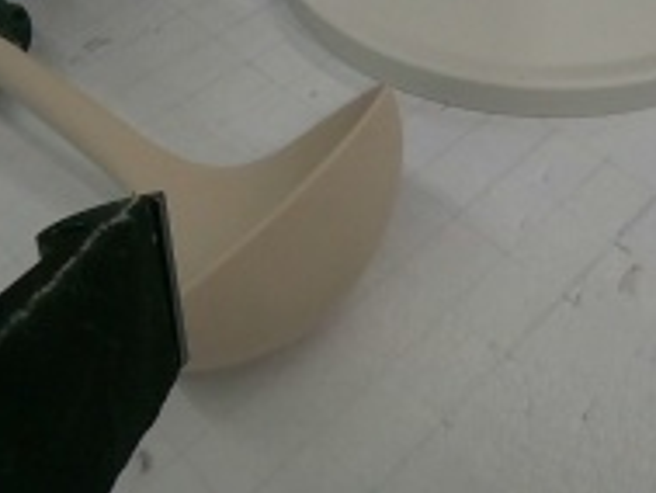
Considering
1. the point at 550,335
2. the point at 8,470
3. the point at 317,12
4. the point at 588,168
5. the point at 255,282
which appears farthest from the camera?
the point at 317,12

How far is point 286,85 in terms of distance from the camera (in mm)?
253

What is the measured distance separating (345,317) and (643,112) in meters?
0.119

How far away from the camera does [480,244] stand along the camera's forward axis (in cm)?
20.7

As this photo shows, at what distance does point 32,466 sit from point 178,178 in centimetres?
15.5

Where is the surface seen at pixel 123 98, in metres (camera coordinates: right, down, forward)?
(-0.065, -0.049, 0.257)

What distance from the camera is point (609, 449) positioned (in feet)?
0.553

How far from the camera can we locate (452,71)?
0.233 m

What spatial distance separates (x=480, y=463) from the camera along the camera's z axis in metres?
0.171

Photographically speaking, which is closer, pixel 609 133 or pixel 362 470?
pixel 362 470

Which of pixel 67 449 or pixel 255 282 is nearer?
pixel 67 449

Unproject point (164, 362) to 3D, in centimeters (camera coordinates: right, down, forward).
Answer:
(-1.8, 1.3, 9.3)

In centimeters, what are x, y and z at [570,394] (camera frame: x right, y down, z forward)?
(5.8, 3.6, 17.7)

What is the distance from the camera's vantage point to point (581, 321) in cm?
18.9

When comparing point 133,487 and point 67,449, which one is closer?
point 67,449

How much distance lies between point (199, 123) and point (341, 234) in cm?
9.5

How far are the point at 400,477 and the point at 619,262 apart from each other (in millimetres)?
82

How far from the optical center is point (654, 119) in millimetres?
227

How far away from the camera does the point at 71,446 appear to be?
0.250 feet

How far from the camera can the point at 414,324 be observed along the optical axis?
19.5cm

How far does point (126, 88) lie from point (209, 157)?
45mm

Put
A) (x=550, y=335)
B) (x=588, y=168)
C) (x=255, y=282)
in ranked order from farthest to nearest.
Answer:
(x=588, y=168) → (x=550, y=335) → (x=255, y=282)

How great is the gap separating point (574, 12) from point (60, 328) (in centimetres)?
22.0
